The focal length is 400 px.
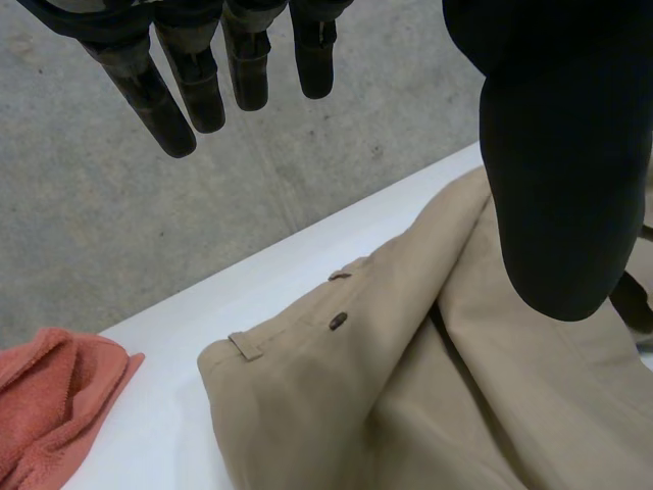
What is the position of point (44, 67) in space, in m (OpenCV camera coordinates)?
(-0.389, -0.248, 0.546)

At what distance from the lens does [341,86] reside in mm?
729

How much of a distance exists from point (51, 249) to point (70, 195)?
87 millimetres

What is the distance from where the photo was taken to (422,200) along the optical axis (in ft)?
2.117

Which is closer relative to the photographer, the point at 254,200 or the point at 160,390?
the point at 160,390

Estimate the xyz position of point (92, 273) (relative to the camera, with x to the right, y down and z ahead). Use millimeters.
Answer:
(-371, 39, 627)

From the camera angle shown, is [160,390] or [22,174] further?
[22,174]

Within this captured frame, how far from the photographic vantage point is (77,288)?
2.043 feet

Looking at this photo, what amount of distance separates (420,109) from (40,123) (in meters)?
0.650

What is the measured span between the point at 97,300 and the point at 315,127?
1.542 feet

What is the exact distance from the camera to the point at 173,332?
1.690 feet

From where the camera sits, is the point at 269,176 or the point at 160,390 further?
the point at 269,176

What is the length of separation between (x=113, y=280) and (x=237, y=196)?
241 mm

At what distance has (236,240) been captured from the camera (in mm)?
707

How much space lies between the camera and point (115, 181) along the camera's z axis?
61.3 centimetres

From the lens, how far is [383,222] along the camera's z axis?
24.63 inches

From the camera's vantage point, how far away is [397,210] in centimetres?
64.6

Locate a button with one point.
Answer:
(338, 322)
